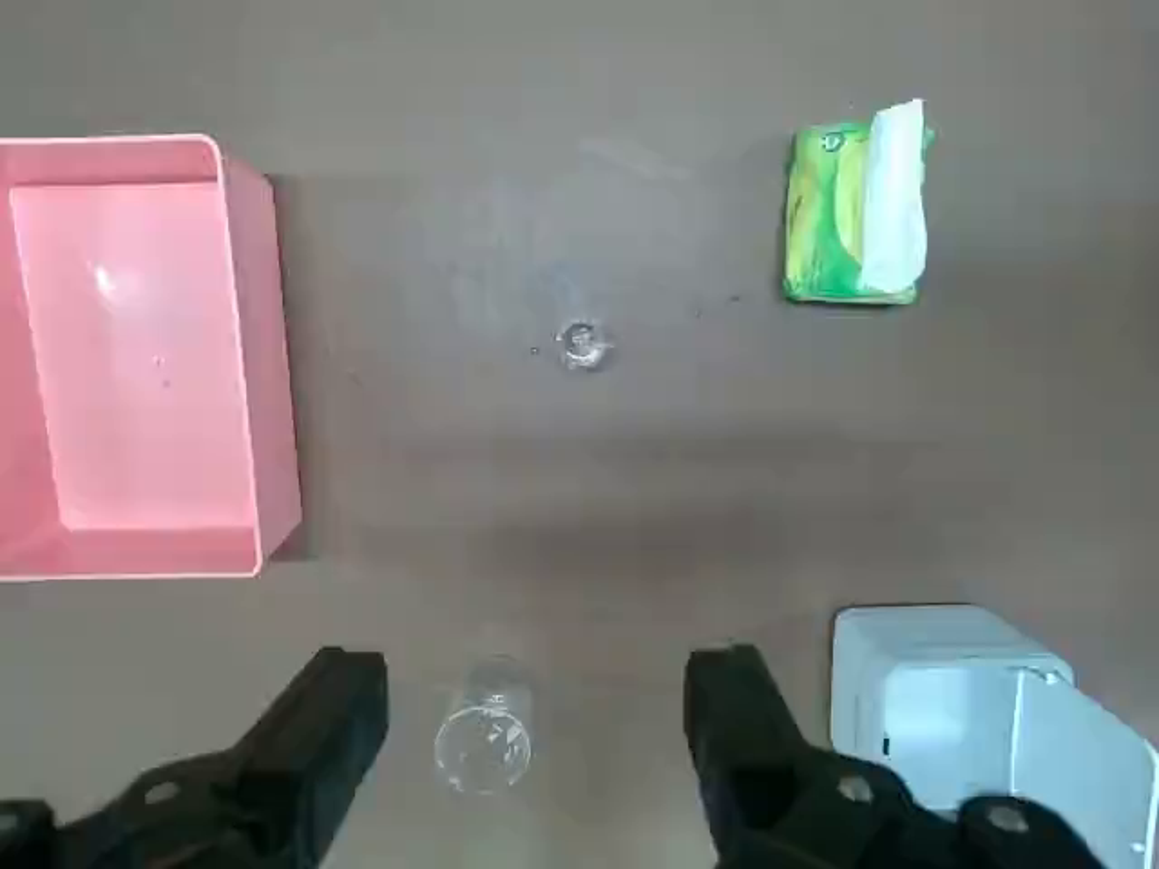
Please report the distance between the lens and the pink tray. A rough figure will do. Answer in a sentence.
The pink tray has a depth from the camera of 62 centimetres.
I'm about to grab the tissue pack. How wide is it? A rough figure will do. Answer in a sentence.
In reality, the tissue pack is 10 centimetres wide.
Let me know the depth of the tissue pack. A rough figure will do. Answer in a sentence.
Relative to the camera, the tissue pack sits at a depth of 51 centimetres.
